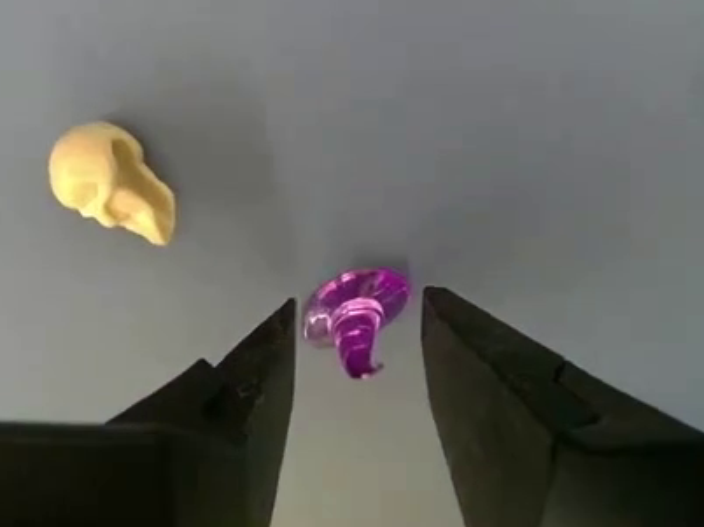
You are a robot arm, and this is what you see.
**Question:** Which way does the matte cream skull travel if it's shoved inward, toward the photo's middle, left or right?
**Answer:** right

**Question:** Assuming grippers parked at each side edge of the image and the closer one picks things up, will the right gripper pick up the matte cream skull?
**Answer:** no

